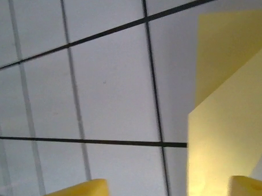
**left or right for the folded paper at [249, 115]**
Right

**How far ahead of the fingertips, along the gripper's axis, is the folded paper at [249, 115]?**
6 cm

